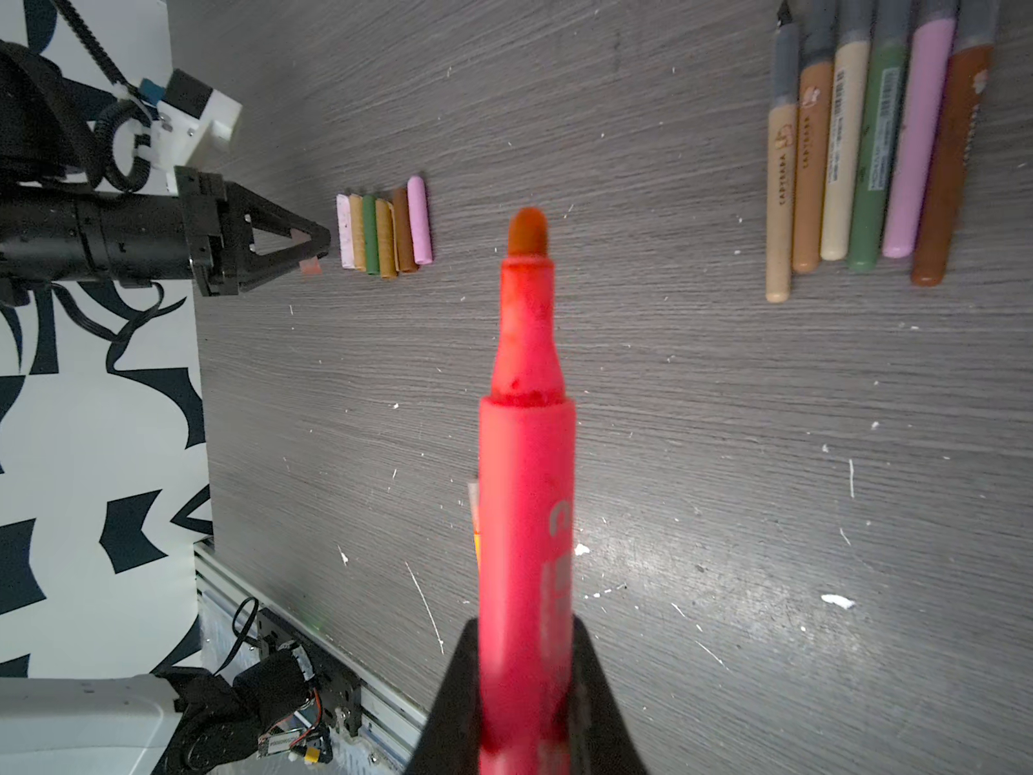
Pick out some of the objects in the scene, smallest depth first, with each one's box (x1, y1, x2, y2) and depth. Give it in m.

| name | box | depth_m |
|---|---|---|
| brown marker | [912, 0, 999, 286] | 0.160 |
| pink marker | [882, 0, 957, 258] | 0.163 |
| green marker | [847, 0, 912, 273] | 0.172 |
| beige marker | [821, 0, 872, 260] | 0.177 |
| brown marker | [792, 0, 837, 273] | 0.185 |
| beige marker | [766, 1, 799, 303] | 0.193 |
| pink marker | [407, 176, 433, 265] | 0.323 |
| brown marker | [392, 188, 418, 274] | 0.335 |
| brown marker | [375, 200, 398, 279] | 0.345 |

